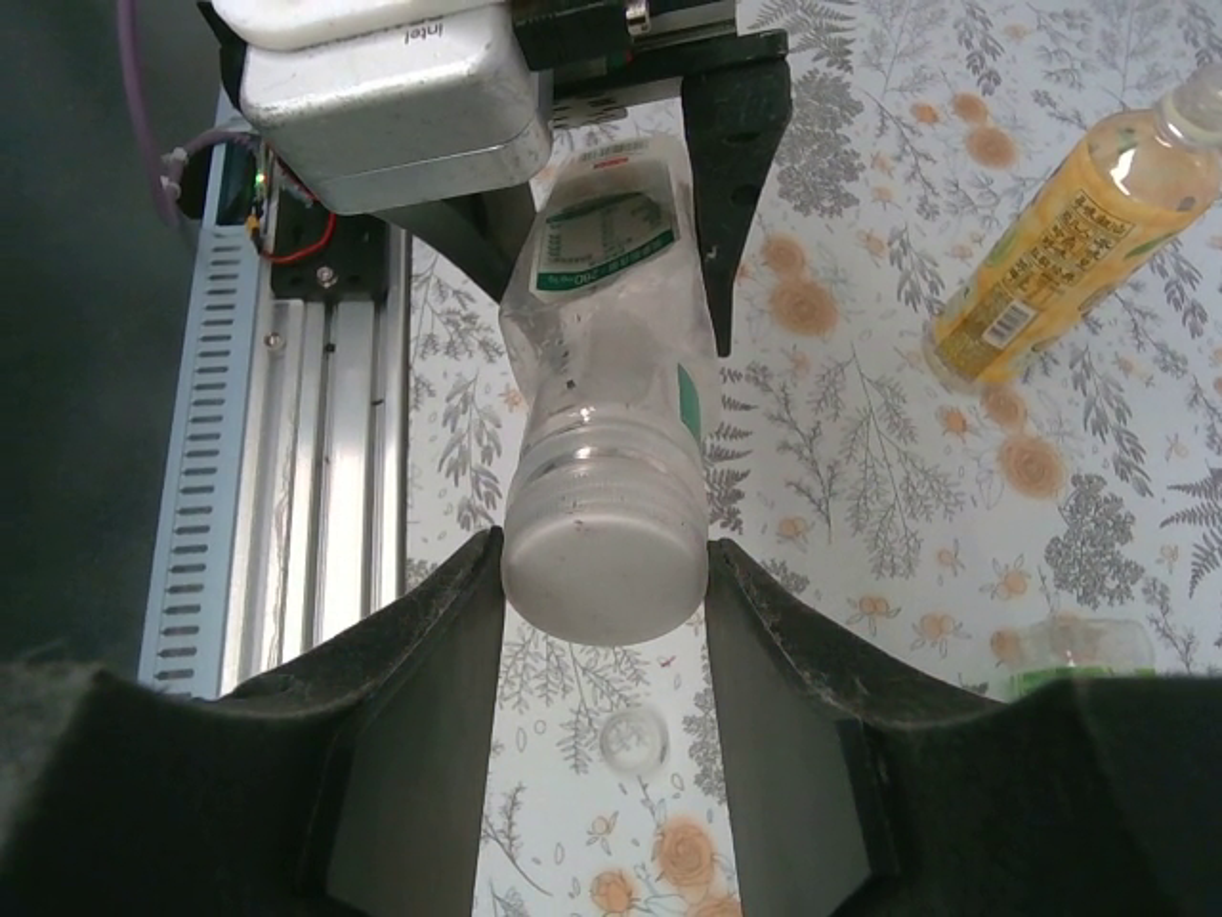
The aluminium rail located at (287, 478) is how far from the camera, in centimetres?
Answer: ~42.5 cm
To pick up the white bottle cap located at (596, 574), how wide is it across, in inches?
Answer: ~1.4 in
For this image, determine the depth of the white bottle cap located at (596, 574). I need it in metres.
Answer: ~0.134 m
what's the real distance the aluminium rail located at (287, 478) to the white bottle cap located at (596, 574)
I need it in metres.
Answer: ~0.343 m
